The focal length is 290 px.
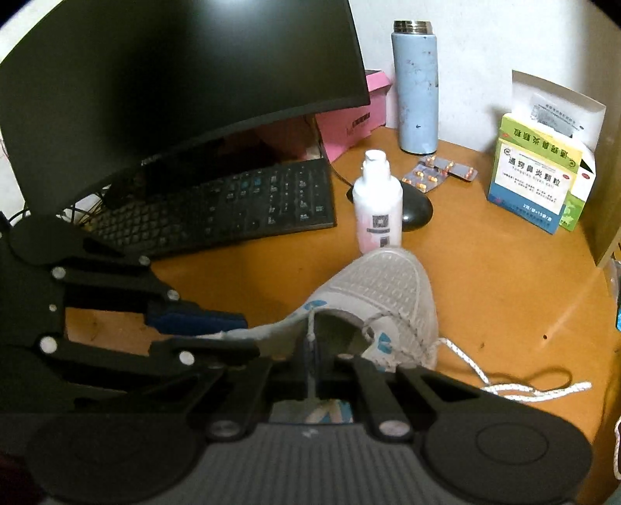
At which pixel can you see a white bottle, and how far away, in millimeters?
(379,202), 234 millimeters

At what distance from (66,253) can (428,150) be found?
45.6 centimetres

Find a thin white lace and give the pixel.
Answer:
[311, 330]

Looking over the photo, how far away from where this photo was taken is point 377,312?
15.5cm

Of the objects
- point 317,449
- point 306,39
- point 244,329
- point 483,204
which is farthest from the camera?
point 483,204

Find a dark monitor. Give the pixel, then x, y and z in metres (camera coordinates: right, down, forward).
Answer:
(175,78), at (-0.155, -0.225, 0.251)

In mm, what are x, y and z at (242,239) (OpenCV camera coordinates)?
(-80, -41, 337)

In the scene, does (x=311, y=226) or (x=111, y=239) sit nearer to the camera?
(x=311, y=226)

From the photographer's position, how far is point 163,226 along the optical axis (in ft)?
1.22

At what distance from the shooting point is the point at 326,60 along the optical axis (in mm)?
256

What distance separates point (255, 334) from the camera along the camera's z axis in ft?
0.51

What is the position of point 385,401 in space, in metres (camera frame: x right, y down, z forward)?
(0.019, 0.032, 0.067)

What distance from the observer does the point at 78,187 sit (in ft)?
1.01

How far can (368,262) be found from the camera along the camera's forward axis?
7.84 inches

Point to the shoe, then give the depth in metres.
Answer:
(388, 288), 0.168 metres

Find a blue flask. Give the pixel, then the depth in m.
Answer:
(417,86), 0.316 m

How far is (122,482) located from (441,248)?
12.12 inches

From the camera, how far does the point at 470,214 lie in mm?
303

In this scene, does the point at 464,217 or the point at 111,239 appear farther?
the point at 111,239

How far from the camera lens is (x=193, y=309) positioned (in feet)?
0.47

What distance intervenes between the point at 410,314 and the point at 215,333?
0.355 feet

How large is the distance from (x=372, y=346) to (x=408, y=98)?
0.36 metres
